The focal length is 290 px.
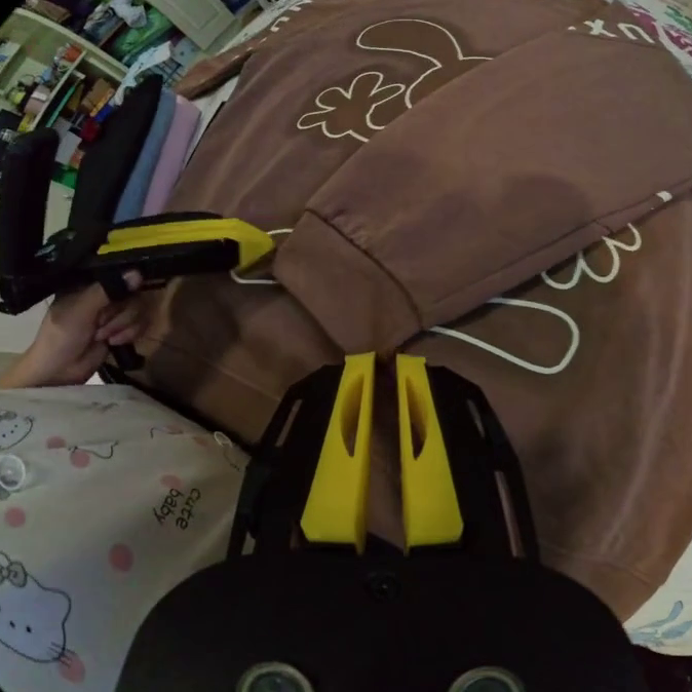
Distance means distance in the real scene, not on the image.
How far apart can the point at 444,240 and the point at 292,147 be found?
0.207 meters

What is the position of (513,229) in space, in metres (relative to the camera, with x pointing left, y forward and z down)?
(-0.108, 0.163, -0.080)

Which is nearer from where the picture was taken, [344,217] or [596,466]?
[596,466]

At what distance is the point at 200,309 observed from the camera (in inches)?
11.45

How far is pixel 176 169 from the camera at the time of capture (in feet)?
1.275

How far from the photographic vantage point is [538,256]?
0.161 metres

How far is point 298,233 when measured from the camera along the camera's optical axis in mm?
233

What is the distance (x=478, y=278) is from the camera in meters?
0.175

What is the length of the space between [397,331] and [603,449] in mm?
170

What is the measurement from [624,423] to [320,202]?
0.284 metres

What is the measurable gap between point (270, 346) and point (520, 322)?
0.198 m

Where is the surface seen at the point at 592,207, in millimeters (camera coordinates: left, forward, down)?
(-169, 143, -103)

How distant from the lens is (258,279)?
259mm

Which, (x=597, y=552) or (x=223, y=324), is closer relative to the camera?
(x=597, y=552)

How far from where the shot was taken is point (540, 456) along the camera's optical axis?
0.156m

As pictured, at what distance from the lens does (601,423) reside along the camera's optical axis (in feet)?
0.462

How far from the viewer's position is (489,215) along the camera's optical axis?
16.8cm

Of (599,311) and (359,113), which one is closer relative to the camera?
(599,311)

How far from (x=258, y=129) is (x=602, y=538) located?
545 mm

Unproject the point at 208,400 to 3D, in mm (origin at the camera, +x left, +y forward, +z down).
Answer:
(140, 277, 53)

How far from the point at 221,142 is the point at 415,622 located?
0.483 metres
